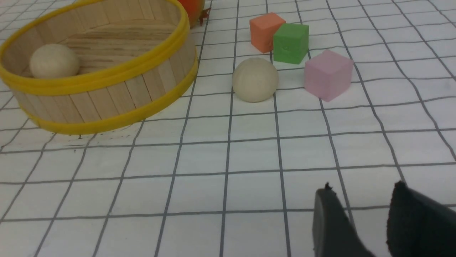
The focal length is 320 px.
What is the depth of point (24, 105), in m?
0.35
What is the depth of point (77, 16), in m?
0.45
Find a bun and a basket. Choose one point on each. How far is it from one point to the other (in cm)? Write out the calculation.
Bun: at (53, 60), depth ≈ 36.4 cm
Basket: at (106, 75), depth ≈ 31.2 cm
Difference across the image ≈ 8.3 cm
Depth difference = 36.4 - 31.2 = 5.2 cm
Straight-line distance = sqrt(difference across the image^2 + depth difference^2) = sqrt(8.3^2 + 5.2^2) = 9.8 cm
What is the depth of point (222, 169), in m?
0.29
